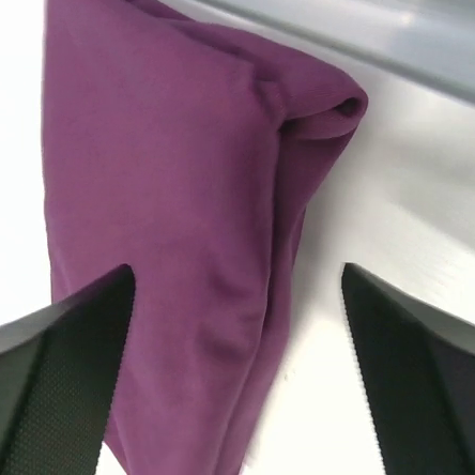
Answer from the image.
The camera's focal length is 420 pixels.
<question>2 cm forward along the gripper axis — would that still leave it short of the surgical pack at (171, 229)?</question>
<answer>yes</answer>
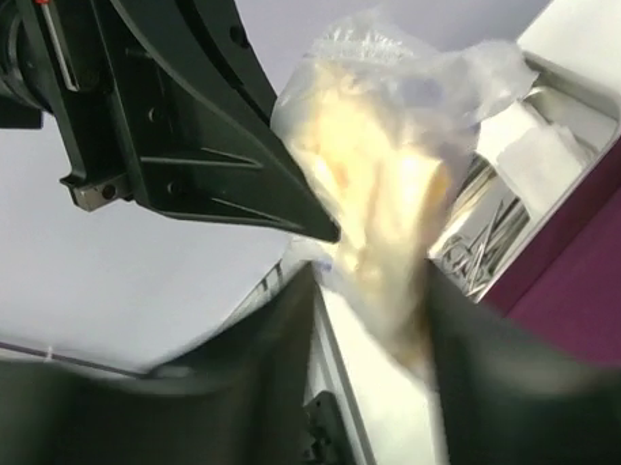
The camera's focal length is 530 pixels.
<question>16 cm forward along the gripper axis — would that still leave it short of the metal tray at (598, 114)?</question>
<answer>yes</answer>
